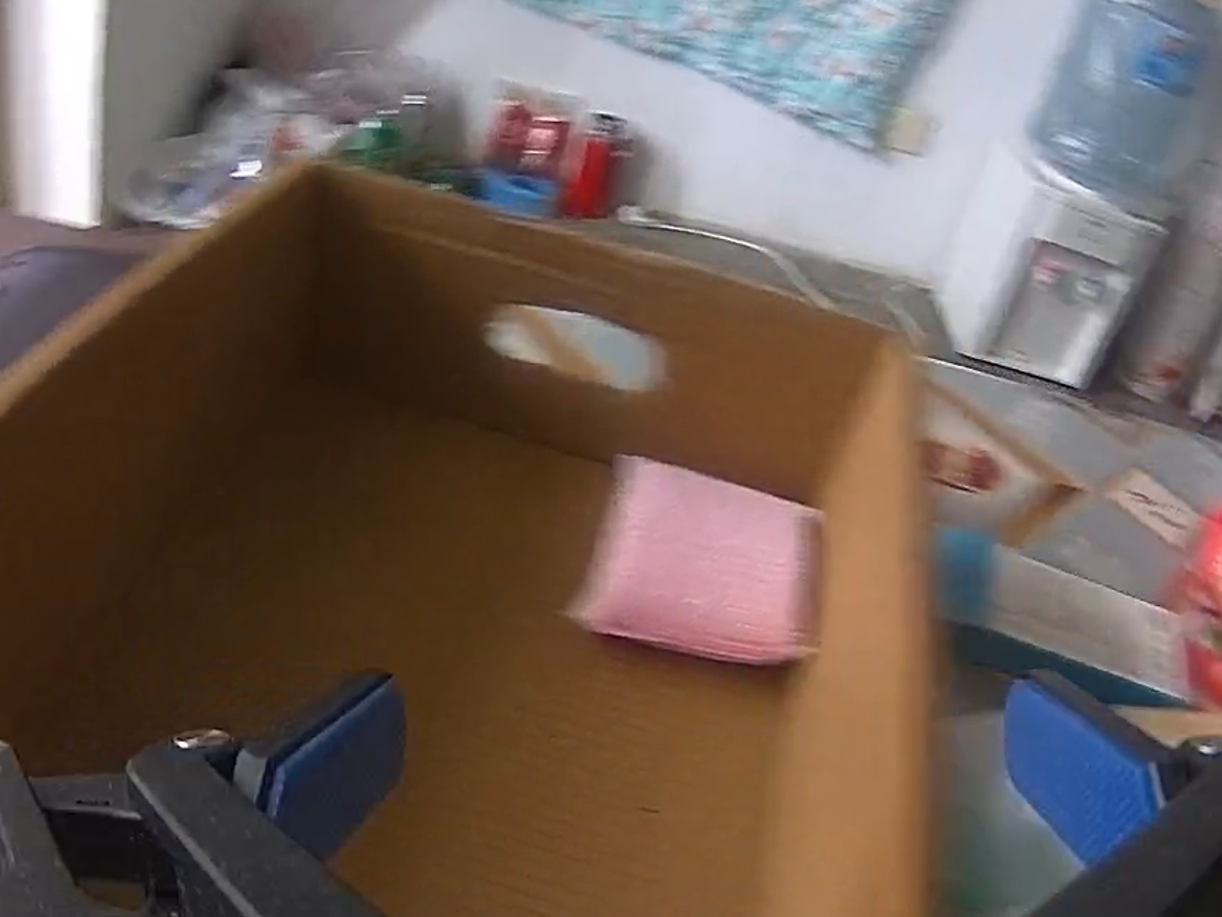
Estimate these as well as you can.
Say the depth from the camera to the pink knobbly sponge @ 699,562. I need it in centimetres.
It's 39.8 cm away.
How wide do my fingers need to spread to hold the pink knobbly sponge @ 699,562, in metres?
0.085 m, roughly.
